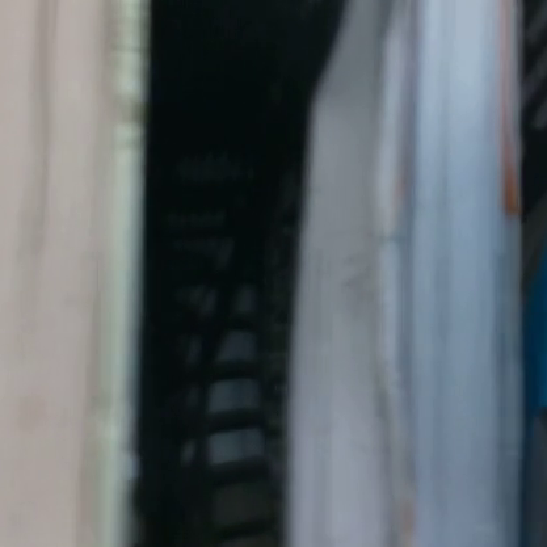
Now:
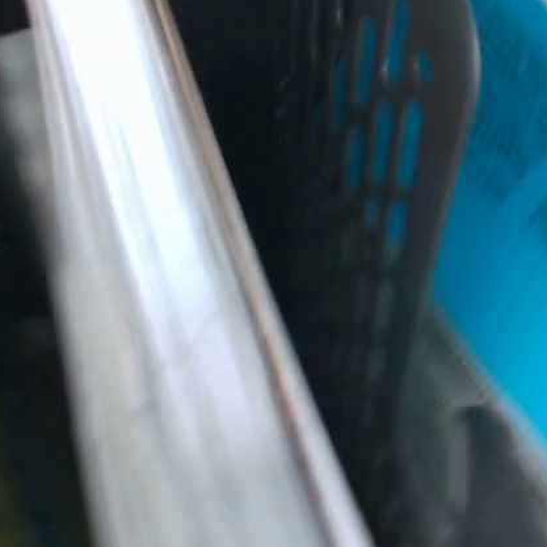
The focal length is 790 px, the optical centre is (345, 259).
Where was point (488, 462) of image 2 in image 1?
on the gripper
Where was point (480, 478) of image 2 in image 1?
on the gripper
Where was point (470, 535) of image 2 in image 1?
on the gripper
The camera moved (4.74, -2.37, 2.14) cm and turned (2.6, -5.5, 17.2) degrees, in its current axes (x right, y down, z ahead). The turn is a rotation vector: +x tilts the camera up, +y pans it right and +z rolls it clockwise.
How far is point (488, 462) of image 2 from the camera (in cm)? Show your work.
Match in image 1: it moves with the camera, so can't triangulate
Depth ≈ 9.2 cm
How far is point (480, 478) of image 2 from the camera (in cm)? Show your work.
Match in image 1: it moves with the camera, so can't triangulate
Depth ≈ 8.8 cm
